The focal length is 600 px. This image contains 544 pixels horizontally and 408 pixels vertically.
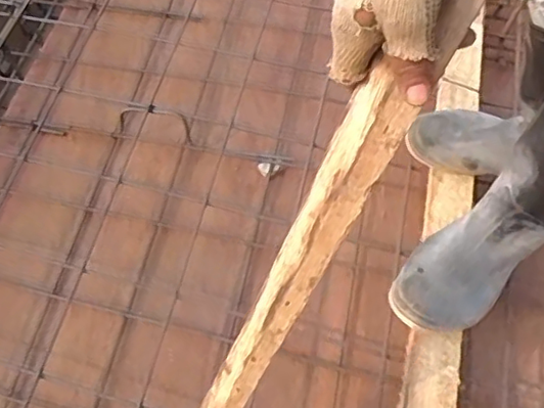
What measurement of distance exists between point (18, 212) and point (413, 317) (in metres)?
0.65

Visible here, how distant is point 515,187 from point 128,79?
2.383ft

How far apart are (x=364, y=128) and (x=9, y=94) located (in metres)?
0.91

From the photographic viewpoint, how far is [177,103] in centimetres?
112.3

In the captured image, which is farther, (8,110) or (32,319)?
(8,110)

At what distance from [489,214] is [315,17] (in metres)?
0.62

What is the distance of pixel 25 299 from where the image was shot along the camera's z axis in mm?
928

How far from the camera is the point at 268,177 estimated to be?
3.420ft

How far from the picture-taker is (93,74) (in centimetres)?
112.8

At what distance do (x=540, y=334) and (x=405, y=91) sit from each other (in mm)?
625

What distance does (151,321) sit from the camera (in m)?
0.92

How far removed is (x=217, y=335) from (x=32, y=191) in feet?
1.32

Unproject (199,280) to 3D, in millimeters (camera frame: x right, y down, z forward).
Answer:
(-113, 118, 940)

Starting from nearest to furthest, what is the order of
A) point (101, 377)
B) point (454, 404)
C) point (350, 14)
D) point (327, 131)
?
point (350, 14) → point (454, 404) → point (101, 377) → point (327, 131)

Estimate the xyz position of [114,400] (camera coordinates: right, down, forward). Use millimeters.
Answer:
(-226, 278, 866)

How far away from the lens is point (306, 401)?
878mm

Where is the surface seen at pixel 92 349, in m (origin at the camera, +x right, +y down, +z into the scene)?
(-0.268, 0.215, 0.895)

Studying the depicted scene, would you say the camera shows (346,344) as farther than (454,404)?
Yes

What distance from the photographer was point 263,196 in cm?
103.7

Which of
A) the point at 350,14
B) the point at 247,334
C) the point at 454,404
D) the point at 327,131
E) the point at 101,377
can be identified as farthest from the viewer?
the point at 327,131

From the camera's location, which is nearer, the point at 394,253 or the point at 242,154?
the point at 394,253

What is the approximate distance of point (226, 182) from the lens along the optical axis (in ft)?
3.41

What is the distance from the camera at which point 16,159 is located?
3.333 ft
